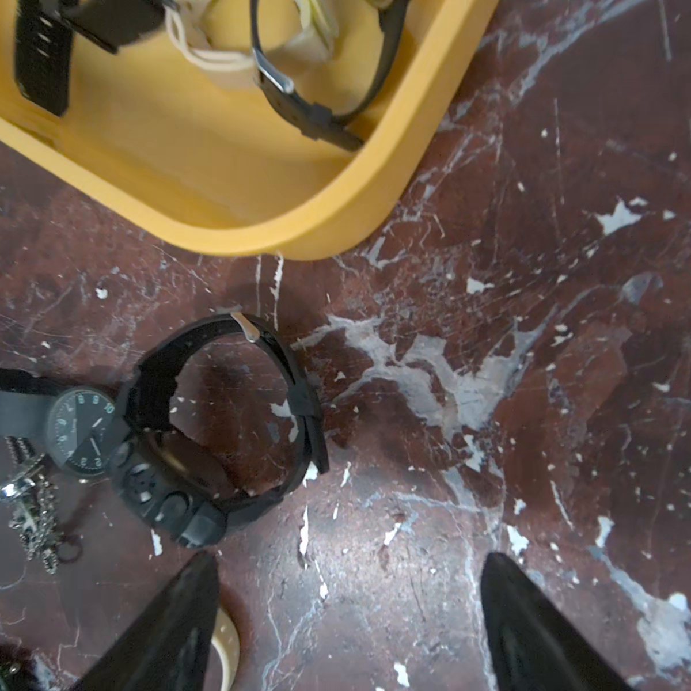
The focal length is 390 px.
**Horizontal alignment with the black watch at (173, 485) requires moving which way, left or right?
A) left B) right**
A

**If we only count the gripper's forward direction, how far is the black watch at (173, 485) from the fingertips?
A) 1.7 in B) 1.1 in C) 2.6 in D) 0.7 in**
B

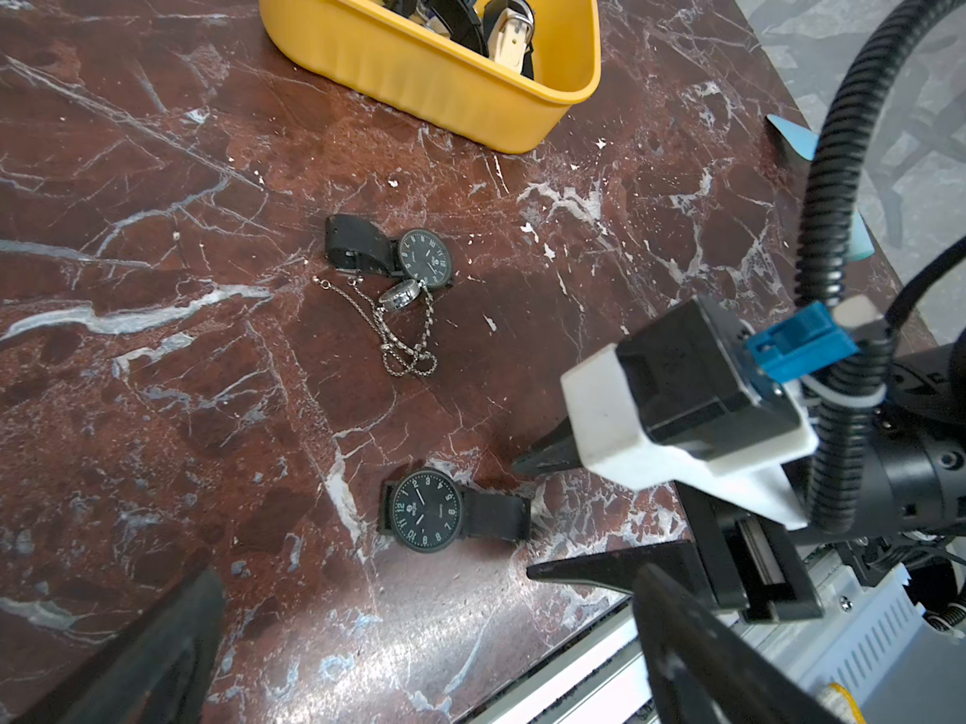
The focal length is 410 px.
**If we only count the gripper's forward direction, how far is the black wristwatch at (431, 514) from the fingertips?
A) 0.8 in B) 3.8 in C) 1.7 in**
B

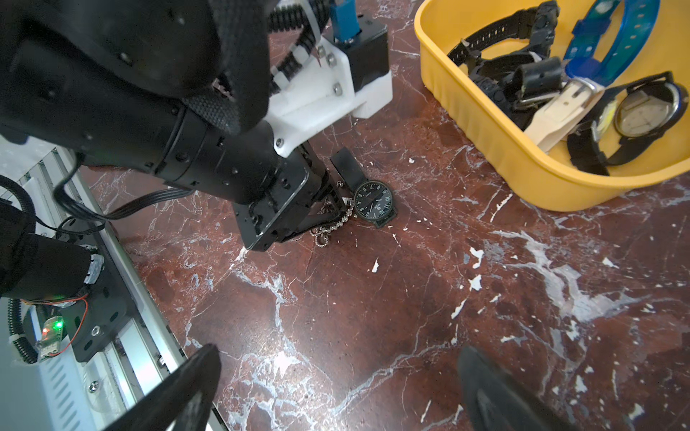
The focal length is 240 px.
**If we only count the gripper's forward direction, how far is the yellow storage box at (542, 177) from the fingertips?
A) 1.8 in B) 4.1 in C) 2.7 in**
B

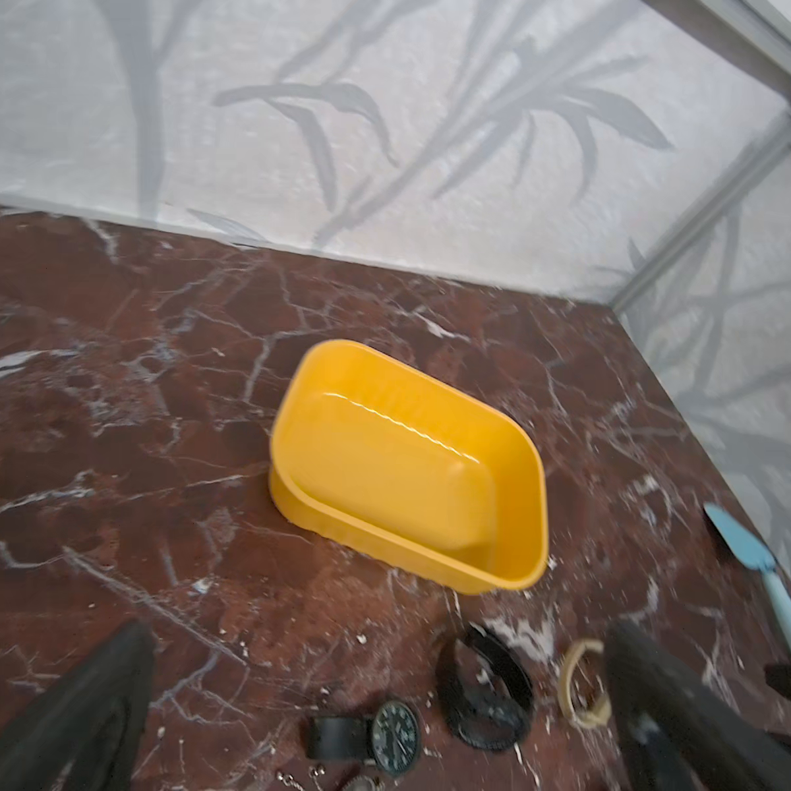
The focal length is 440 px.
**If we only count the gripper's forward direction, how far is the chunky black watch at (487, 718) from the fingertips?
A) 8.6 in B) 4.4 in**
B

